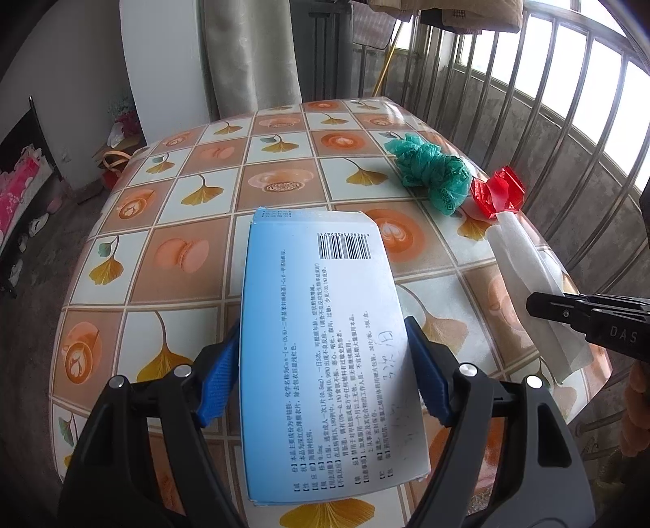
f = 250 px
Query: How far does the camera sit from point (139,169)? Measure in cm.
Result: It's about 31.1 cm away.
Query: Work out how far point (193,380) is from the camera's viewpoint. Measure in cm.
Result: The camera is 7.0 cm from point (193,380).
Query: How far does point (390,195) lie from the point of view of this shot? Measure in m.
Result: It's about 0.268 m away.
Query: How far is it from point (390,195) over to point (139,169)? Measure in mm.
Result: I'd say 393 mm.
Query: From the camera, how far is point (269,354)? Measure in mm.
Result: Around 91 mm.
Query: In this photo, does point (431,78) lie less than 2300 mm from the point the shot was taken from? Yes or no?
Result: Yes
